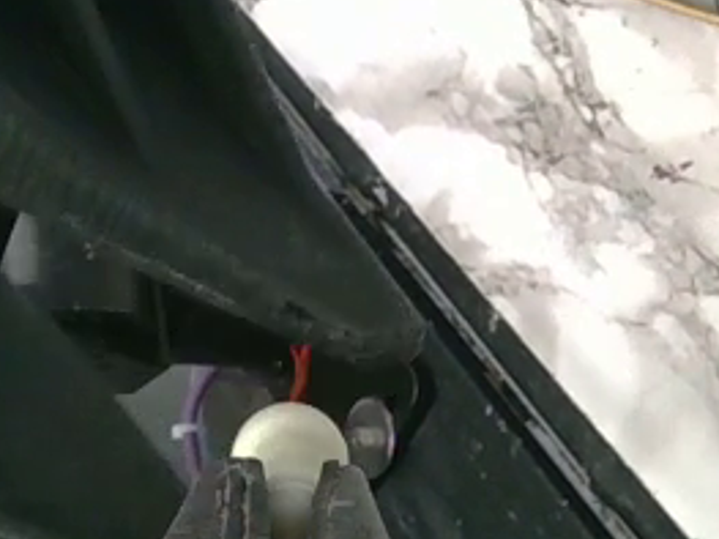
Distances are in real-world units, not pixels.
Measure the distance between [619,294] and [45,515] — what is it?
232mm

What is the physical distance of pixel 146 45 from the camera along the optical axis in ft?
0.532

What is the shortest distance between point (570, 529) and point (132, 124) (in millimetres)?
260

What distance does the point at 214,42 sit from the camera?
166 mm

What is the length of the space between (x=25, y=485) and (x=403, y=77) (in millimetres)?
316

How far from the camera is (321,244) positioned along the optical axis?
15.0 centimetres

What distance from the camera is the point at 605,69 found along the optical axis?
1.211ft

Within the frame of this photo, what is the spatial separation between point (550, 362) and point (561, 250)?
0.036 meters

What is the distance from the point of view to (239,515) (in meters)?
0.118

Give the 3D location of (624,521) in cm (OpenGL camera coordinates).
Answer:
(7.8, -7.5, -34.9)

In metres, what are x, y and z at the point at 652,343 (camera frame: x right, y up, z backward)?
(0.085, -0.022, -0.345)

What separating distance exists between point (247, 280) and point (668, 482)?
0.749 feet

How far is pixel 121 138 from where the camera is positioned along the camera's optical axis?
0.469 ft

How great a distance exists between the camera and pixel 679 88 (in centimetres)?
34.4

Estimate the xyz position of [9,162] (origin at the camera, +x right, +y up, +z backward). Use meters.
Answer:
(-0.040, 0.012, -0.134)

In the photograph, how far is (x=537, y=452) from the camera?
0.381 metres

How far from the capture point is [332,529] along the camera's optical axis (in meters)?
0.113

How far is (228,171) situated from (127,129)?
15mm
